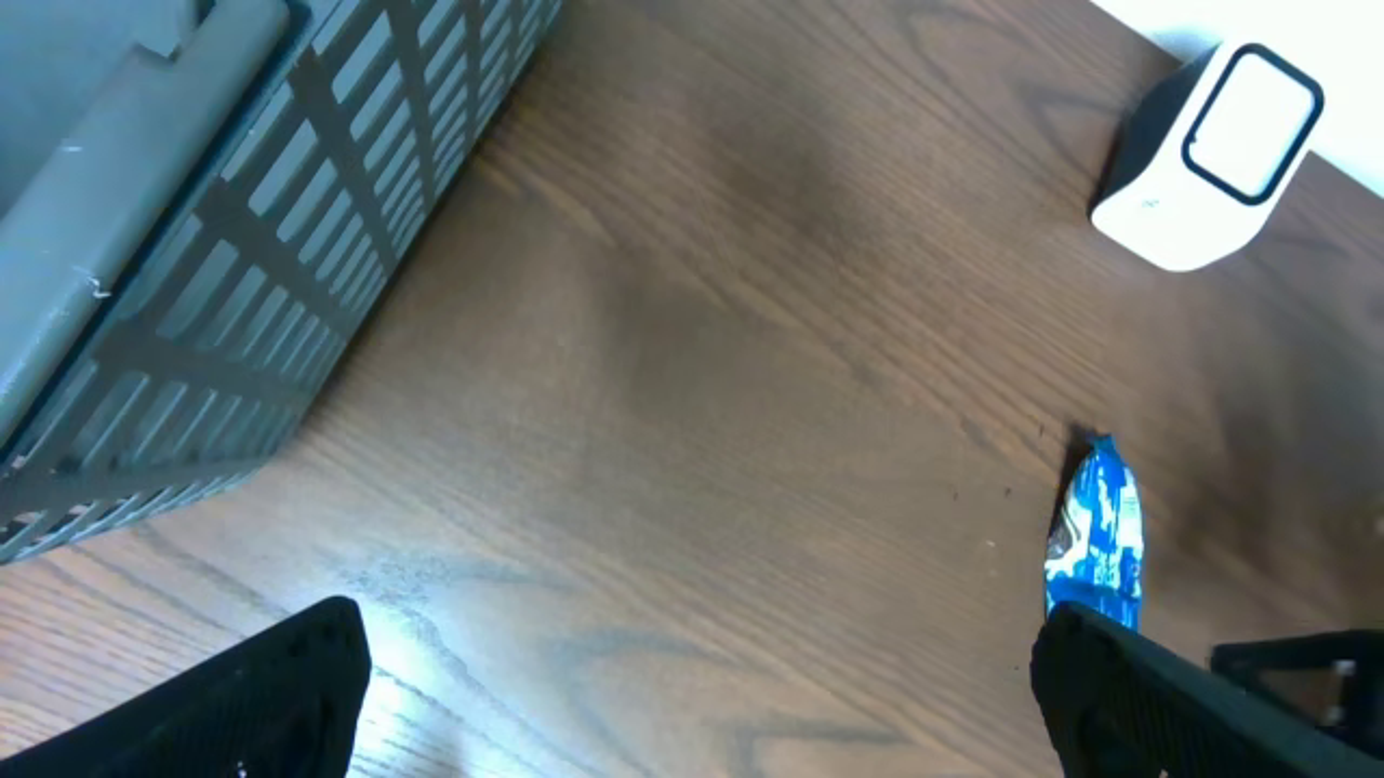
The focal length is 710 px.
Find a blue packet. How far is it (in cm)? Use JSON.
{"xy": [1093, 565], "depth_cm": 43.9}
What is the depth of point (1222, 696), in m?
0.07
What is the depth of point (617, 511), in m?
0.40
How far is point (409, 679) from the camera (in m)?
0.36
